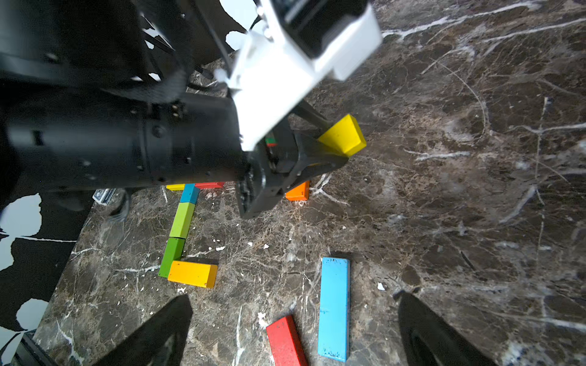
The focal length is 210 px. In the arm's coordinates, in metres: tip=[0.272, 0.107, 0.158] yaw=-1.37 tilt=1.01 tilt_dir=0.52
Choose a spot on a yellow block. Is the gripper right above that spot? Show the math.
Yellow block: at (193, 274)
Spot straight below the gripper: (355, 302)
Error right in the picture ~ -0.233 m
Error up in the picture ~ 0.033 m
Picture right, in the arm's axes = (cos(yaw), sin(yaw)) = (cos(-1.37), sin(-1.37)) = (0.199, -0.980)
Picture up, in the arm's axes = (-sin(yaw), cos(yaw)) = (0.980, 0.199)
Move = error right * picture right + error up * picture up = -0.233 * (0.199, -0.980) + 0.033 * (0.980, 0.199) = (-0.014, 0.235) m
Target = tip + move = (0.272, 0.107) + (-0.014, 0.235) = (0.258, 0.342) m
Distance to move = sqrt((-0.014)**2 + 0.235**2) = 0.235 m
Lined up (within 0.02 m)? 0.235 >= 0.02, so no
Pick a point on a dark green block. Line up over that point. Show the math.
Dark green block: at (171, 257)
Spot straight below the gripper: (355, 302)
Error right in the picture ~ -0.296 m
Error up in the picture ~ 0.060 m
Picture right, in the arm's axes = (cos(yaw), sin(yaw)) = (cos(-1.37), sin(-1.37)) = (0.199, -0.980)
Picture up, in the arm's axes = (-sin(yaw), cos(yaw)) = (0.980, 0.199)
Move = error right * picture right + error up * picture up = -0.296 * (0.199, -0.980) + 0.060 * (0.980, 0.199) = (0.000, 0.302) m
Target = tip + move = (0.272, 0.107) + (0.000, 0.302) = (0.272, 0.409) m
Distance to move = sqrt(0.000**2 + 0.302**2) = 0.302 m
Already lined up (within 0.02 m)? 0.302 >= 0.02, so no
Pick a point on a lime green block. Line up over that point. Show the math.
Lime green block: at (182, 219)
Spot straight below the gripper: (355, 302)
Error right in the picture ~ -0.283 m
Error up in the picture ~ 0.121 m
Picture right, in the arm's axes = (cos(yaw), sin(yaw)) = (cos(-1.37), sin(-1.37)) = (0.199, -0.980)
Picture up, in the arm's axes = (-sin(yaw), cos(yaw)) = (0.980, 0.199)
Move = error right * picture right + error up * picture up = -0.283 * (0.199, -0.980) + 0.121 * (0.980, 0.199) = (0.062, 0.301) m
Target = tip + move = (0.272, 0.107) + (0.062, 0.301) = (0.334, 0.408) m
Distance to move = sqrt(0.062**2 + 0.301**2) = 0.307 m
Already lined up (within 0.02 m)? 0.307 >= 0.02, so no
